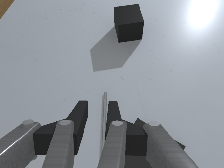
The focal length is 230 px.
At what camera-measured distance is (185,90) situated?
0.837ft

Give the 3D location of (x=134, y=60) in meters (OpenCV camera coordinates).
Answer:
(0.028, -0.030, 0.280)

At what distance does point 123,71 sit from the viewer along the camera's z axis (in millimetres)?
272

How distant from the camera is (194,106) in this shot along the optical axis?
24.4cm

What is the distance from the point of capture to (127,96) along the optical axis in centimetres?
25.4

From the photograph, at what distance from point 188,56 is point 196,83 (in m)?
0.040

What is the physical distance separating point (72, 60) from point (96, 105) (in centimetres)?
6.9

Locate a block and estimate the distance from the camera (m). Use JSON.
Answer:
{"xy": [128, 23], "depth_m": 0.270}

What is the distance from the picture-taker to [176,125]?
0.234 m

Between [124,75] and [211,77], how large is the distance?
0.103 m

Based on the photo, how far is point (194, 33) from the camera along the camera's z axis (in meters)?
0.300

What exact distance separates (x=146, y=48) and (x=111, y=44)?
0.149 ft

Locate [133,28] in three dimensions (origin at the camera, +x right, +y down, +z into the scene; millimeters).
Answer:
(27, -68, 278)

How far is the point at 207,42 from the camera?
0.291m

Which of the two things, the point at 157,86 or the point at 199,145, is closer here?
the point at 199,145

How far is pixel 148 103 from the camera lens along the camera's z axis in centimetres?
24.9
